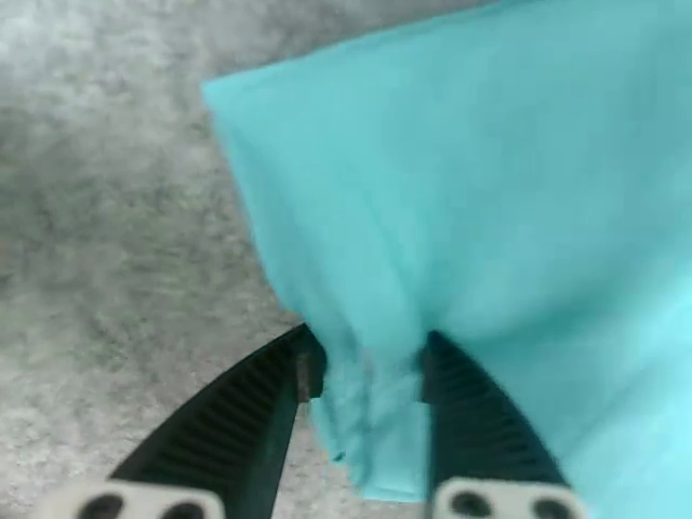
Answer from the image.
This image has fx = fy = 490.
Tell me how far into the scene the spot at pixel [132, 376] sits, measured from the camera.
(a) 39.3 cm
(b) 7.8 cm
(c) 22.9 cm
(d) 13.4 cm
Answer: d
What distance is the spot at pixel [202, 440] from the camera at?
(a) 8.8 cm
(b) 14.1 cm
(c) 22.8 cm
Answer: a
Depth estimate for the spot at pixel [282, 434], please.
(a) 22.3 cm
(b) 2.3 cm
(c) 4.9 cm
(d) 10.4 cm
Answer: d
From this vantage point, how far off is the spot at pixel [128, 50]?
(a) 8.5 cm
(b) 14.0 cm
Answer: a
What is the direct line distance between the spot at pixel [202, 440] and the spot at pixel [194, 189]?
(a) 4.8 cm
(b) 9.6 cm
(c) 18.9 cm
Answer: a
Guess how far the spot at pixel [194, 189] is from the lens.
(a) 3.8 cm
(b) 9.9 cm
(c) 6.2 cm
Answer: b
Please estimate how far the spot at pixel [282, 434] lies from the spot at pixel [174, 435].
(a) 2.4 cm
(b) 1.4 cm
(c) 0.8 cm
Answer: a
